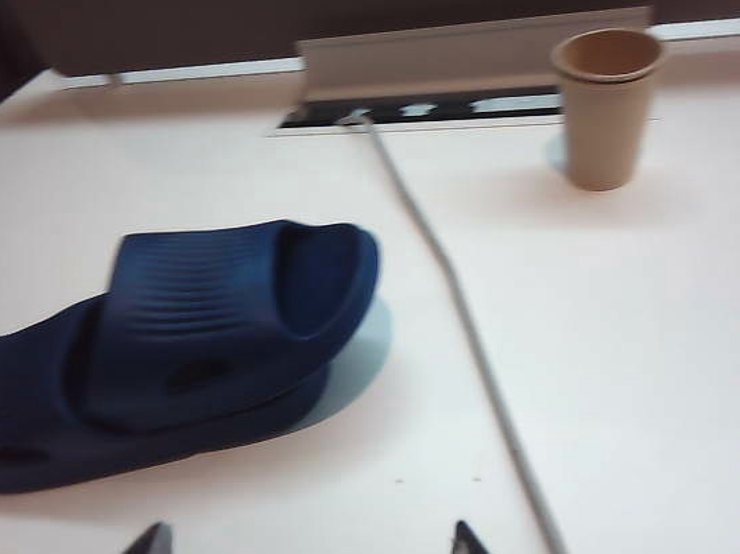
Prompt: How far is the slipper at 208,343 from the end of the gripper fingers? Answer in m. Round it.
Response: 0.24

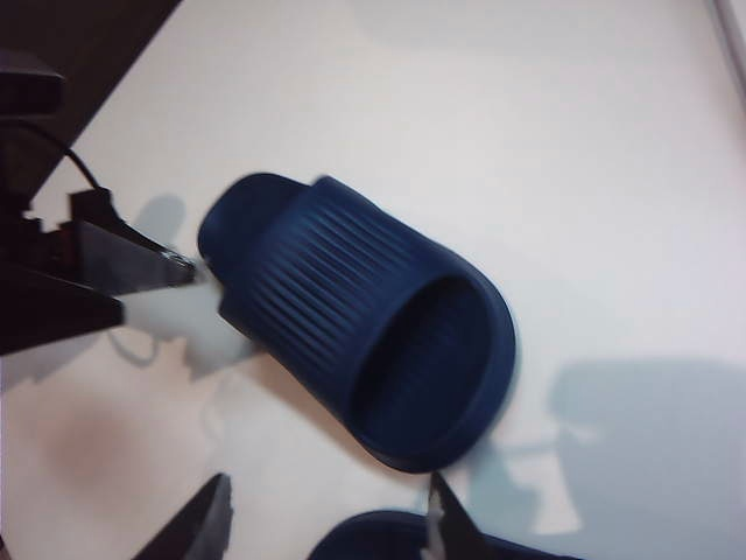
Prompt: How far is the slipper at 332,315 from the end of the gripper fingers? Answer in m. Round it.
Response: 0.16

